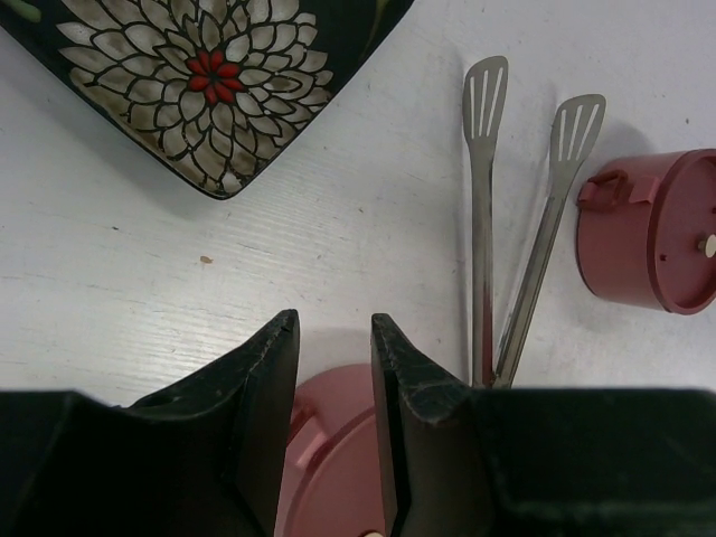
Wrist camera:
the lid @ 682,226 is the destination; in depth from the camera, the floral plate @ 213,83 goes farther
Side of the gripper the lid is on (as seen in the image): right
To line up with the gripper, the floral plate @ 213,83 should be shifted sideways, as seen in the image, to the right.
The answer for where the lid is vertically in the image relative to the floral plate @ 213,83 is down.
